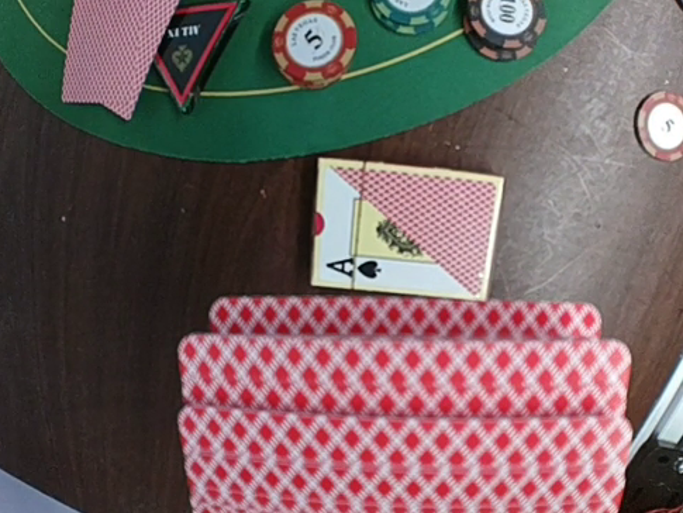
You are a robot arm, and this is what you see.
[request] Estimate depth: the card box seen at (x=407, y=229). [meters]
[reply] Close to 0.230 meters.
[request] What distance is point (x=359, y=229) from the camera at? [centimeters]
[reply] I'd estimate 23.2 centimeters.
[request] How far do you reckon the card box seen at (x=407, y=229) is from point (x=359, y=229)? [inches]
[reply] About 0.9 inches, straight-line.
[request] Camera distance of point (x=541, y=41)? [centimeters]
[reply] It's about 21.3 centimeters away.
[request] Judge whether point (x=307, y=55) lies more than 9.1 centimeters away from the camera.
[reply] Yep
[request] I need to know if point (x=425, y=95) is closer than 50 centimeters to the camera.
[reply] Yep
